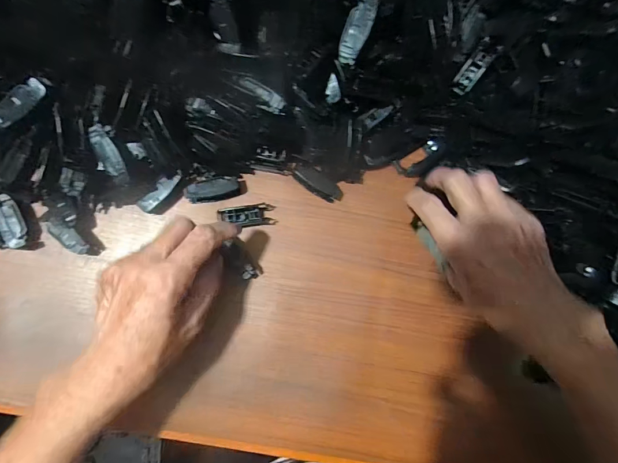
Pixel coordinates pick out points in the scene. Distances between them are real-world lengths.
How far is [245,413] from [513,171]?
335 millimetres

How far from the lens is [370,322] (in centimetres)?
32.3

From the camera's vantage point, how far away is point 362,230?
32.8cm

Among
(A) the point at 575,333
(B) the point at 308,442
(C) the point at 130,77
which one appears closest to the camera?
(A) the point at 575,333

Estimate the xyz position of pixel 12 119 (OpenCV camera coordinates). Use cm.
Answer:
(-22.9, -8.7, 26.8)

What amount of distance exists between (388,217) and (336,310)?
104 millimetres

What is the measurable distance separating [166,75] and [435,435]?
404mm

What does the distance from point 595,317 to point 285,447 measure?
0.272 meters

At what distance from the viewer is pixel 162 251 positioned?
23.7 centimetres

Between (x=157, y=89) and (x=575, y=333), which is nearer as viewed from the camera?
(x=575, y=333)

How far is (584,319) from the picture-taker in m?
0.226

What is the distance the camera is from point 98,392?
209mm

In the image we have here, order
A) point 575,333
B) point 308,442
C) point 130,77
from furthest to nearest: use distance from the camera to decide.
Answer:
point 308,442, point 130,77, point 575,333

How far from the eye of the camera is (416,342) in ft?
1.059

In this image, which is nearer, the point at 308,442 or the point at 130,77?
the point at 130,77

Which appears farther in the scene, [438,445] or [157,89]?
[438,445]

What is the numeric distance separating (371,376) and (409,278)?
10.3 centimetres

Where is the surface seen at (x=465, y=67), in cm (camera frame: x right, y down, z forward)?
(14.3, -14.9, 30.7)

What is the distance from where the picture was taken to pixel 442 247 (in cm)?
25.5

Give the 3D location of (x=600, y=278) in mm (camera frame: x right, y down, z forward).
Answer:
(270, 44, 305)

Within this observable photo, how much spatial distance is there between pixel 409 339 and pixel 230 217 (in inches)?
8.10

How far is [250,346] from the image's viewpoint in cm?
31.1

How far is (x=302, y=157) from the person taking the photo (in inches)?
12.39
